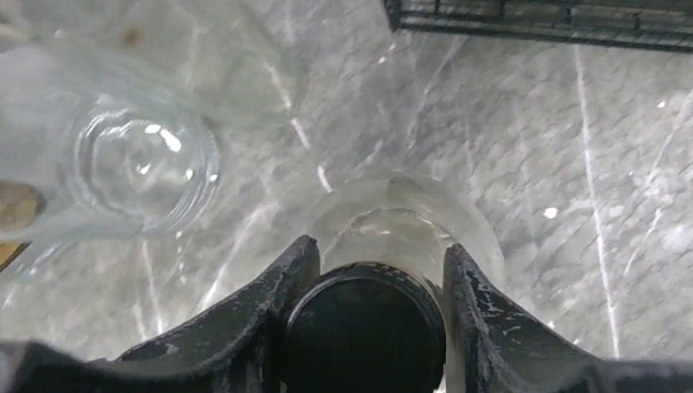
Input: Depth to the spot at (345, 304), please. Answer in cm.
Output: about 9.8 cm
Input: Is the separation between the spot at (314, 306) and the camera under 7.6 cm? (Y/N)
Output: N
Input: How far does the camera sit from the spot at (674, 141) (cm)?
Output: about 31.8 cm
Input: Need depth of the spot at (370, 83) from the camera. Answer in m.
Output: about 0.354 m
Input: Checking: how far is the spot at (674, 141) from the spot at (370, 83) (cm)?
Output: about 19.5 cm
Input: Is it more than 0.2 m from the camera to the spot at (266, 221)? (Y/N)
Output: Y
